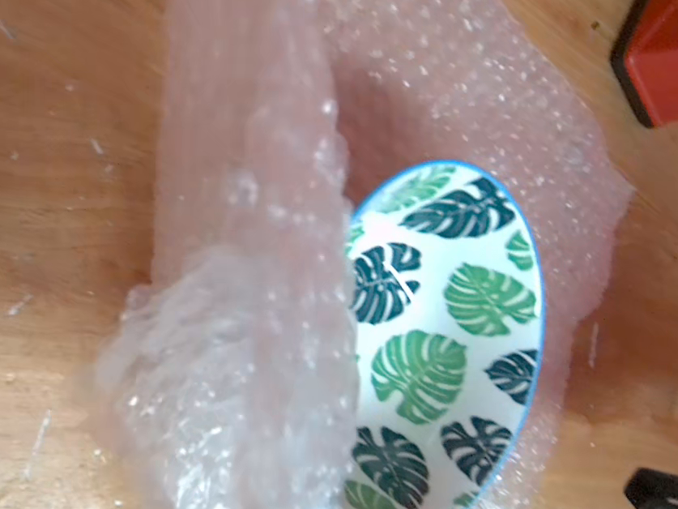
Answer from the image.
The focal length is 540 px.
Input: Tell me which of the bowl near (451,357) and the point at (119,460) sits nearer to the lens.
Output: The point at (119,460)
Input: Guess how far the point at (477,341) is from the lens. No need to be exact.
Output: 25 cm
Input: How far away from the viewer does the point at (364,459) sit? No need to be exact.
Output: 23 cm
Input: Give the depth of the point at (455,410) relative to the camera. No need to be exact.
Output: 25 cm
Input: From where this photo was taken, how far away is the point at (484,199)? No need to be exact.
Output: 23 cm
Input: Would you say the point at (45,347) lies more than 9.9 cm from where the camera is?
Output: Yes
